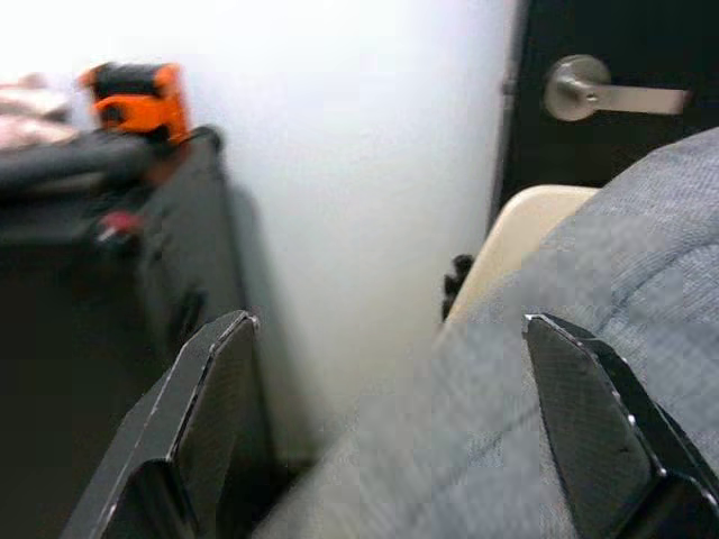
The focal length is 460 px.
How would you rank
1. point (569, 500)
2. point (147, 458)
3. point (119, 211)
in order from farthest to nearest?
point (119, 211)
point (569, 500)
point (147, 458)

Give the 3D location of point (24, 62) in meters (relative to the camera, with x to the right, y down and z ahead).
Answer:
(-0.438, -0.268, 0.591)

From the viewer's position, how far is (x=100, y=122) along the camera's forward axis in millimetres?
507

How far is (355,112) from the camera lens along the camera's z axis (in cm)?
63.7

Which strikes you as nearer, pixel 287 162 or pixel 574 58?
pixel 574 58

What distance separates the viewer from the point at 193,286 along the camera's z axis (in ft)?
1.526

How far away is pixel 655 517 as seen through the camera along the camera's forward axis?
66 mm

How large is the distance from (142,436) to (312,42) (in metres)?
0.612

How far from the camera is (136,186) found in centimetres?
39.6

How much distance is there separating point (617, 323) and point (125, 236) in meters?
0.313

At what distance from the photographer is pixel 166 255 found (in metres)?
0.401

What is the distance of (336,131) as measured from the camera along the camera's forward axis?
0.652 m

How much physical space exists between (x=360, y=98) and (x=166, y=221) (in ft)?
1.104

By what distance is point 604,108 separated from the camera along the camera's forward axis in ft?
1.596

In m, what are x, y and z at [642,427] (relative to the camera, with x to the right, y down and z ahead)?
(0.043, 0.025, 0.070)

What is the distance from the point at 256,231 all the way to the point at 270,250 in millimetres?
40

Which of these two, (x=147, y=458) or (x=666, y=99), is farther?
(x=666, y=99)

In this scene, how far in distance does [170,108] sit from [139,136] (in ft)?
0.156

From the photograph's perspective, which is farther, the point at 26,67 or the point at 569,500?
the point at 26,67

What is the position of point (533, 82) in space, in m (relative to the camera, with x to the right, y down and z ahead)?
(0.190, -0.208, 0.509)

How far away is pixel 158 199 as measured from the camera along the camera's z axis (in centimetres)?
39.3

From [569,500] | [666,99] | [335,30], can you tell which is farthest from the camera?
[335,30]

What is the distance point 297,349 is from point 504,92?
1.844 feet
